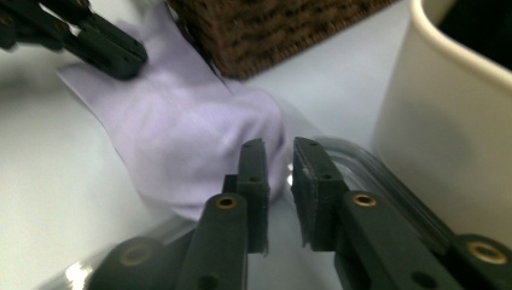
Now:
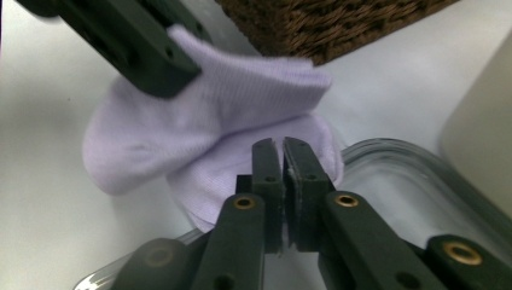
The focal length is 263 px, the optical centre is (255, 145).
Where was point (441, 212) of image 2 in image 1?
hidden
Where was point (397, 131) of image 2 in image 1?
[338, 130]
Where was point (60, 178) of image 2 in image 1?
[23, 195]
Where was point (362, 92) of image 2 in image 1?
[308, 94]
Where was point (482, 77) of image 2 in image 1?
[392, 81]
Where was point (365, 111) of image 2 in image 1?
[309, 113]
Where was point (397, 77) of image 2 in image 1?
[341, 78]
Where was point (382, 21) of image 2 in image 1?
[325, 23]
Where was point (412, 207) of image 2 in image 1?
hidden
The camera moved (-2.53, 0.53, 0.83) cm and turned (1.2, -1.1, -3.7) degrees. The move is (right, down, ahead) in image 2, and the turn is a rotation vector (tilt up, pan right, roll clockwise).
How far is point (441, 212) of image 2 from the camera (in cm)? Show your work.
Match in image 1: hidden, so can't triangulate
Depth ≈ 11.2 cm
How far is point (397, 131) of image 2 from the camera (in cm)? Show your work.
Match in image 1: (338, 130)
Lens distortion: small
With the camera's turn undone = (338, 130) rotated by (-1.2, 1.1, 3.7) degrees = (344, 141)
Shift in x = 344 − 397 = -53 px
Pixels from centre = 344 − 255 = 89 px
Depth = (focal length × move right − pixels from centre × move ahead) ÷ shift = (263 × (-2.53) − 89 × 0.83) ÷ (-53) = (-665.39 − 73.87) ÷ (-53) = -739.26 ÷ (-53) = 13.9 cm
